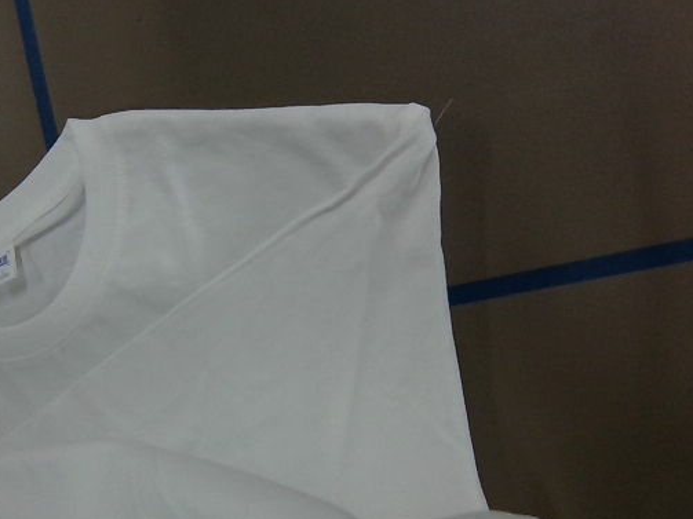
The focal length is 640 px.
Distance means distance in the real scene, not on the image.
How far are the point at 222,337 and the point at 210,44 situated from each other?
0.161m

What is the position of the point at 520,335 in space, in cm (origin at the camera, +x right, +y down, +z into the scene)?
(8.3, 3.7, 31.0)

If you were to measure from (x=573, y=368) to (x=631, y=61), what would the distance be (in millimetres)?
143

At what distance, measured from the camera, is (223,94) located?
13.58 inches

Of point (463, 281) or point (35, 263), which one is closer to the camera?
point (463, 281)

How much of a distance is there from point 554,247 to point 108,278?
0.812 feet

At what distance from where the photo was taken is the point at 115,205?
36.6cm

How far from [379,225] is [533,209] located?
0.074 m

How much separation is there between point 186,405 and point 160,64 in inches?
7.61

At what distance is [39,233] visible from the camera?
382 millimetres

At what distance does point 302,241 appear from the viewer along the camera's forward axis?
33.6cm

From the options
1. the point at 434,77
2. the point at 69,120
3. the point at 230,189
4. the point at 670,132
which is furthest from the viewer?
the point at 69,120

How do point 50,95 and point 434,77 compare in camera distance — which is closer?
point 434,77

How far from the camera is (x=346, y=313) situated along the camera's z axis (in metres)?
0.330

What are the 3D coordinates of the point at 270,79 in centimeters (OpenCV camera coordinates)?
(-4.0, -9.6, 33.7)

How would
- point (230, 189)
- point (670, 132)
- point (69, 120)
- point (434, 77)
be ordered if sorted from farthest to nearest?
point (69, 120), point (230, 189), point (434, 77), point (670, 132)

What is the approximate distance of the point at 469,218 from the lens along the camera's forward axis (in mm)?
314

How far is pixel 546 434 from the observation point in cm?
30.9

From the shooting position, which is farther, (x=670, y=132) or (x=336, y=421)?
(x=336, y=421)

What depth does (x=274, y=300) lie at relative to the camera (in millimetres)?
341

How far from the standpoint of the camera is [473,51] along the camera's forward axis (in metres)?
0.309

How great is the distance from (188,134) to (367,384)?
16.8 centimetres

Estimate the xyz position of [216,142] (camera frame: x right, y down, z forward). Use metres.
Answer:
(-0.071, -0.064, 0.347)
